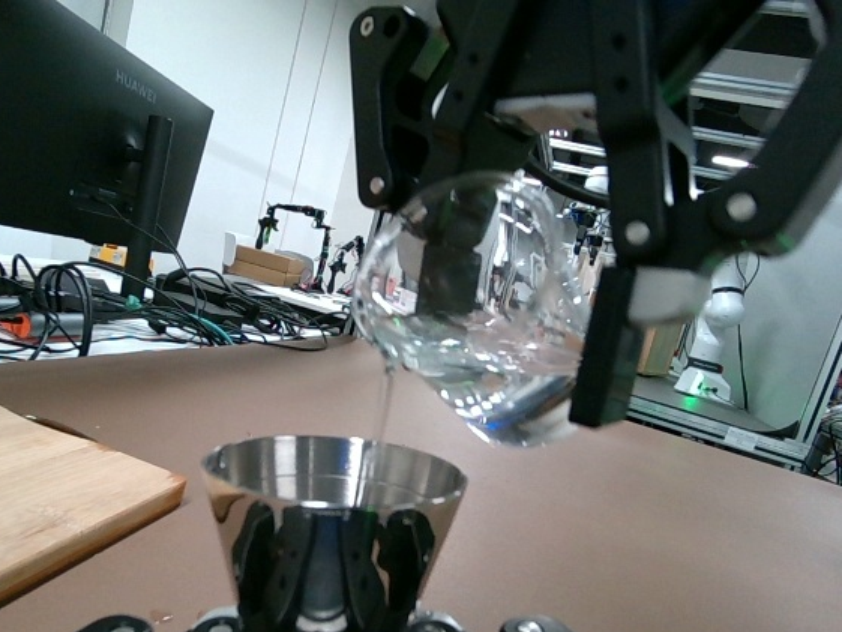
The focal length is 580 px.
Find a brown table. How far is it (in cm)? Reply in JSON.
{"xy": [692, 556], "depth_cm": 52.9}
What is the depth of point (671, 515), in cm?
63.3
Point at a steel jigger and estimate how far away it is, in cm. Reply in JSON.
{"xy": [330, 518], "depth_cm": 8.6}
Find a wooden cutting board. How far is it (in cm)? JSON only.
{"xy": [15, 518], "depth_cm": 28.7}
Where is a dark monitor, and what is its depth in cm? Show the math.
Position in the image: (62, 143)
Endpoints: (64, 236), (103, 34)
Apparent size = √((103 − 64)² + (236 − 34)²) = 206 px
True size ≈ 31.8 cm
Depth = focal length × true size / apparent size = 580 × 31.8 / 206 = 89.5 cm
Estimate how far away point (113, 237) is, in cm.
104.4
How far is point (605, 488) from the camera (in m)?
0.674
